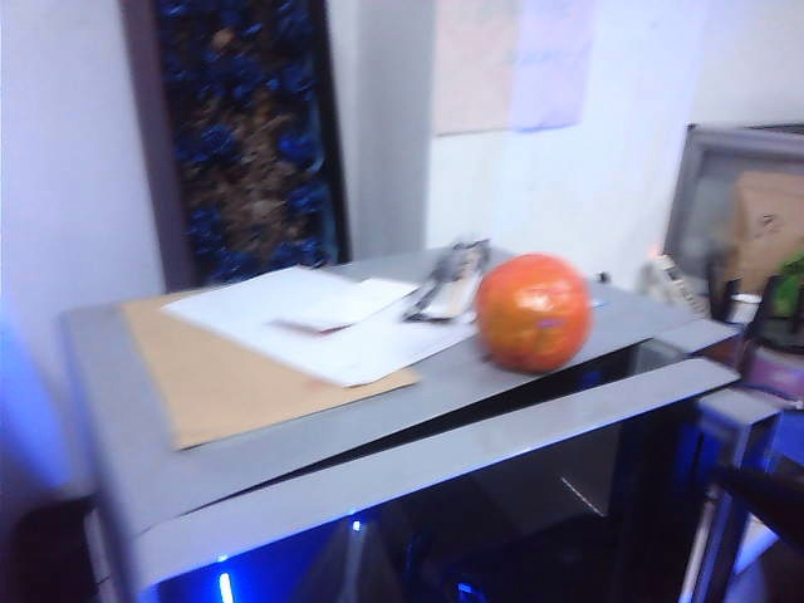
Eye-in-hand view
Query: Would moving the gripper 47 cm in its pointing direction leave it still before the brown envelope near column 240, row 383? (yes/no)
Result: No
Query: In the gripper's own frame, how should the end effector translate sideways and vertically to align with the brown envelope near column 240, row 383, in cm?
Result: 9.7 cm to the left, 13.2 cm down
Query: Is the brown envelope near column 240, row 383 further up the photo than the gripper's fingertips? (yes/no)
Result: Yes
